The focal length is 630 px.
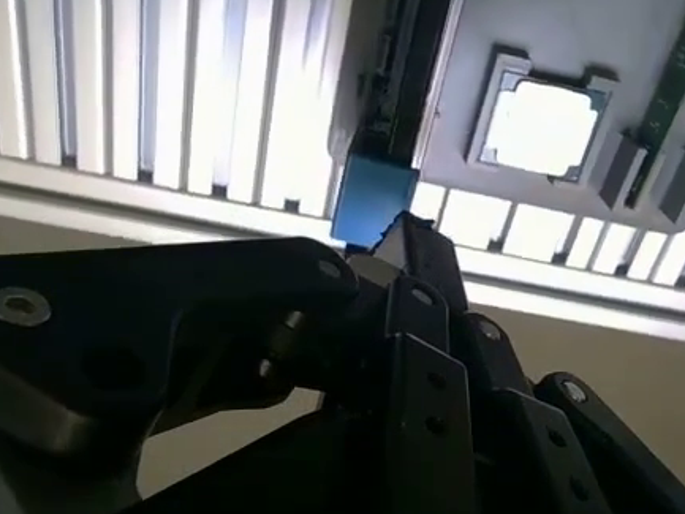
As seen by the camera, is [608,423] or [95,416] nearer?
[95,416]

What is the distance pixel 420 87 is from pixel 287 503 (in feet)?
0.396

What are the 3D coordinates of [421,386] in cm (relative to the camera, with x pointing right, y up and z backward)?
(1.2, -1.9, -9.0)

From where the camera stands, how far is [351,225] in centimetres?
18.1

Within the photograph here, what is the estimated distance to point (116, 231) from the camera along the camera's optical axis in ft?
1.228

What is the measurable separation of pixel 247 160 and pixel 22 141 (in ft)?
0.395

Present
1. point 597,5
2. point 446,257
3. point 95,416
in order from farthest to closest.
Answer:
point 597,5 → point 446,257 → point 95,416

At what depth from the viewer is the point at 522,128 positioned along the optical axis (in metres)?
0.305

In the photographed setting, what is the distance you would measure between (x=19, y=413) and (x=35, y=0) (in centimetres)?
30.3

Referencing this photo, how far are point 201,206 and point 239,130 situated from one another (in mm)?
52

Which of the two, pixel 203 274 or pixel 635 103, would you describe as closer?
pixel 203 274

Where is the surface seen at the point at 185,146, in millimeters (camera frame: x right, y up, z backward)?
(-83, 59, -345)

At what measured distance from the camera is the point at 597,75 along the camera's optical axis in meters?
0.299

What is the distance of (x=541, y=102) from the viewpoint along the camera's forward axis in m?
0.299

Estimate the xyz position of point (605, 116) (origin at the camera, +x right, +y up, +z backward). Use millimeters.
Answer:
(130, 70, -303)

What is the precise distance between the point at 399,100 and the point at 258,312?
0.288ft

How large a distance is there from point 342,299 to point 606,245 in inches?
11.32

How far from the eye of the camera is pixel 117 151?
0.349m

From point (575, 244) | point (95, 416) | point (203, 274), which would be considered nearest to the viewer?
point (95, 416)

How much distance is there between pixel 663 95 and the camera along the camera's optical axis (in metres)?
0.295

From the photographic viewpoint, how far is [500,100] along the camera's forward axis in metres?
0.301

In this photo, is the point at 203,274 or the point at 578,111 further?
the point at 578,111

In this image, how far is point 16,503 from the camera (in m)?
0.066
